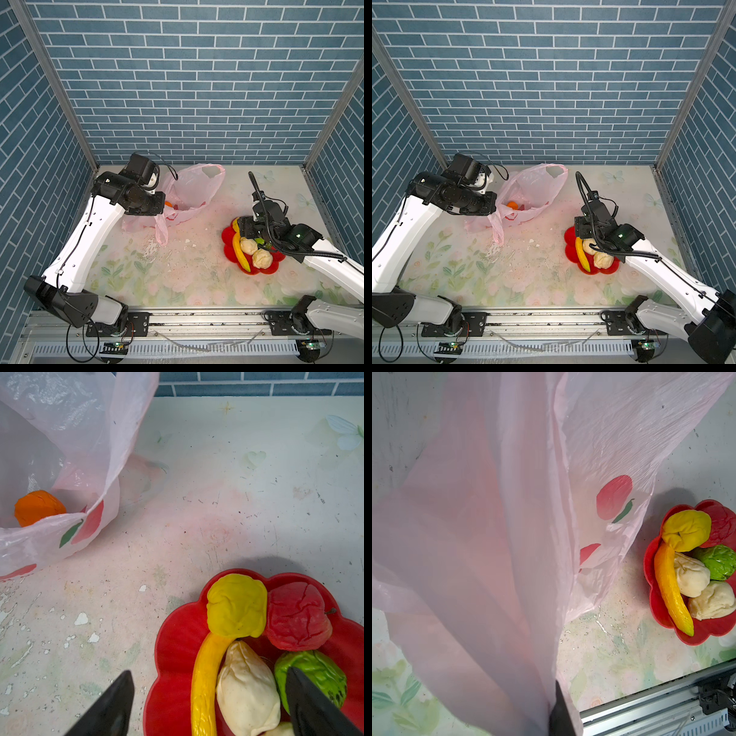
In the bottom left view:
Does the TCP fall short of the orange located at x=39, y=507 after 30 cm along its heading? True or false?
Answer:
false
To center the gripper on the orange located at x=39, y=507, go left or right?
Answer:
left
